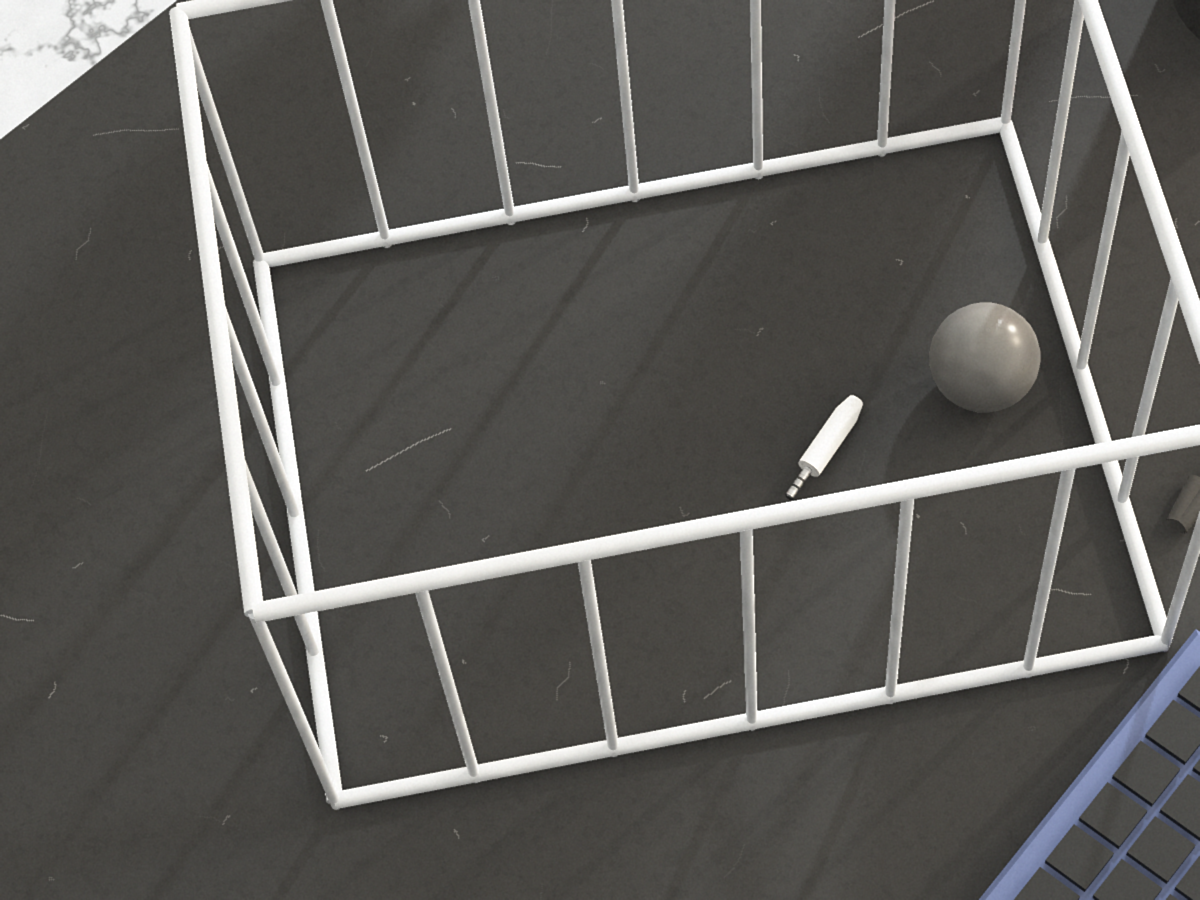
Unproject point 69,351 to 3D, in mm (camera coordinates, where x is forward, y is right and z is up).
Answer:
(999, -202, 37)

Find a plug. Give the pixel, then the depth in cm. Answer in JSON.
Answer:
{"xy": [826, 442], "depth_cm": 95.0}

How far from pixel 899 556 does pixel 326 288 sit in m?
0.294

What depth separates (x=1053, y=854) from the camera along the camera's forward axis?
86.3cm

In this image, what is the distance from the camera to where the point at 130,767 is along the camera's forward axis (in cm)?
91.7

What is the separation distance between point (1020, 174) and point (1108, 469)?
129mm

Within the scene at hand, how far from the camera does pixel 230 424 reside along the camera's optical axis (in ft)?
2.600

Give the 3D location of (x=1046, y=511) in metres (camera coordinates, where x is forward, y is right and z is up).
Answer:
(0.941, 0.160, -0.022)

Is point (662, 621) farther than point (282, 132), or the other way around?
point (282, 132)

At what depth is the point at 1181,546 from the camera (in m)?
0.931

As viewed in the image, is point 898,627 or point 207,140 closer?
point 898,627

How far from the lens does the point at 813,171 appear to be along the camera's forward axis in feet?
3.333

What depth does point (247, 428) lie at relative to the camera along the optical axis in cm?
97.8

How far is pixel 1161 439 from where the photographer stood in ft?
2.527

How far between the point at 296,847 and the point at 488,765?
0.071 metres

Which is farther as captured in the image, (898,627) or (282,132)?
(282,132)

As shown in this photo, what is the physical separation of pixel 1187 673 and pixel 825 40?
0.996 feet

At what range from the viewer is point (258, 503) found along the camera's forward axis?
82.2 cm
